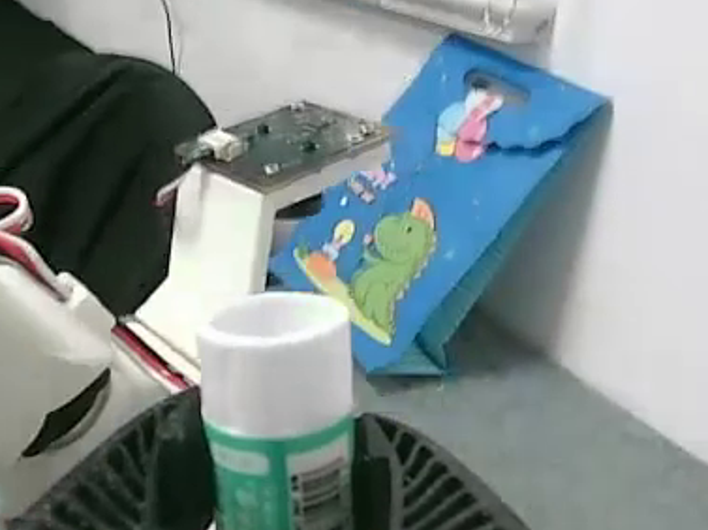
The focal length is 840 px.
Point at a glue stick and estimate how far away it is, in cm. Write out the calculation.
Pixel: (280, 508)
Endpoints: (218, 505), (351, 499)
Size in pixels = √((351 − 218)² + (505 − 499)²) = 133 px
Physical size ≈ 1.8 cm
Distance from the camera = focal length × physical size ÷ size in pixels = 840 × 1.8 ÷ 133 = 11.4 cm
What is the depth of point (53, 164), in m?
0.96
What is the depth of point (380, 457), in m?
0.11
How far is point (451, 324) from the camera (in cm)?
64.7
